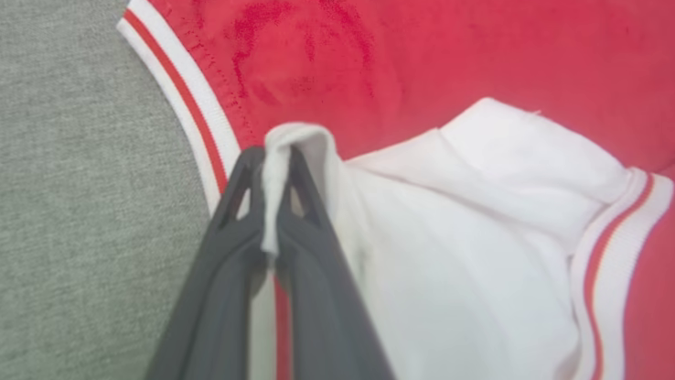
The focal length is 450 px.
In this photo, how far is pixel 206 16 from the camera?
152mm

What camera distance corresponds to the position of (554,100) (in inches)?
7.24

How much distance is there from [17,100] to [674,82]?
0.856 ft

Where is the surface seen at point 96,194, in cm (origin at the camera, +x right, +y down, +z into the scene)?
(-7.5, 0.2, 13.4)

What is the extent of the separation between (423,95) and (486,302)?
0.074 m

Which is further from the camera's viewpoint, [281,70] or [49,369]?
[281,70]

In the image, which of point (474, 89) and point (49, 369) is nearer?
point (49, 369)

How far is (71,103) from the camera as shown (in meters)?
0.142

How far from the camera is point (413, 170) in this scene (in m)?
0.152

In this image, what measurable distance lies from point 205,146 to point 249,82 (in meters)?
0.028

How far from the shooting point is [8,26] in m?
0.148

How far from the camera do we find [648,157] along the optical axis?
182 mm

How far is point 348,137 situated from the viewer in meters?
0.156

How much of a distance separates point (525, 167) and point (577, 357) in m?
0.058

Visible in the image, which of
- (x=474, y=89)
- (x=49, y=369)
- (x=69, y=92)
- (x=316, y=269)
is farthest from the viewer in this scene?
(x=474, y=89)

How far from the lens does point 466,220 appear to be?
0.492ft

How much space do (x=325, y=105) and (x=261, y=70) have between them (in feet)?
0.085

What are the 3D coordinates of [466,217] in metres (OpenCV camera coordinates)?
(0.040, 0.008, 0.150)

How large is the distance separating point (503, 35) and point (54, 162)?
0.179 m

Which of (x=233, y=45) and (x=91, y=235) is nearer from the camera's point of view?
(x=91, y=235)

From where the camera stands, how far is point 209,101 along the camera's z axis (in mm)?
147

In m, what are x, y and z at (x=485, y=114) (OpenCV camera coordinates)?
(0.052, -0.027, 0.165)

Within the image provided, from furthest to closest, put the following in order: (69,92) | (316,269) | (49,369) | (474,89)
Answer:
(474,89)
(69,92)
(49,369)
(316,269)
